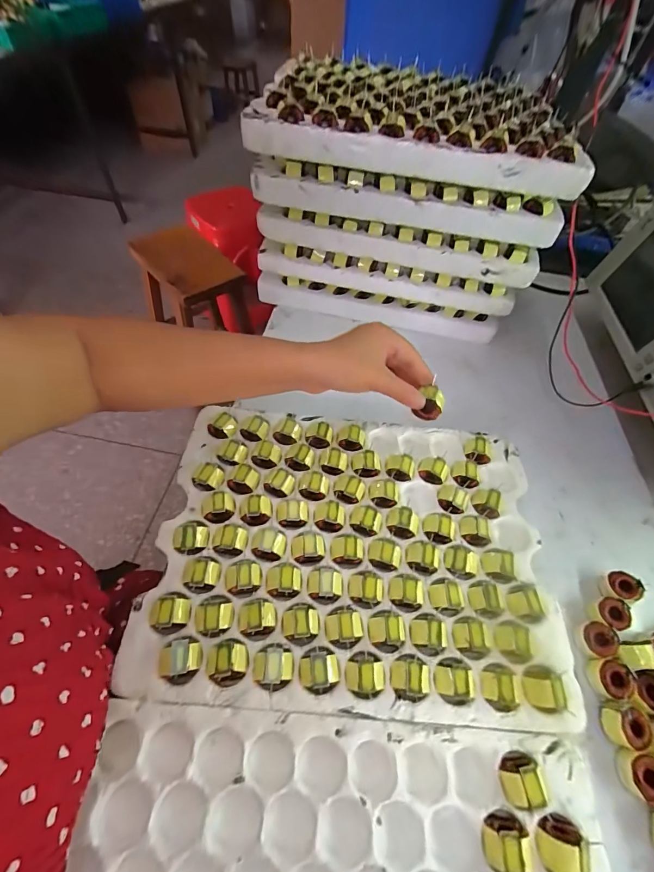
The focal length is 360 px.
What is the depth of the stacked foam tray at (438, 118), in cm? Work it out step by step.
Edge pixels: (242, 113), (595, 167)
Physical span ≈ 43.4 cm
Apparent span = √((595 - 242)² + (167 - 113)²) = 357 px
Depth = focal length · physical span / apparent span = 360 · 43.4 / 357 = 43.8 cm
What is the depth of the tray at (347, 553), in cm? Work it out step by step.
Edge pixels: (113, 669), (584, 707)
Physical span ≈ 48.0 cm
Apparent span = √((584 - 113)² + (707 - 669)²) = 473 px
Depth = focal length · physical span / apparent span = 360 · 48.0 / 473 = 36.5 cm
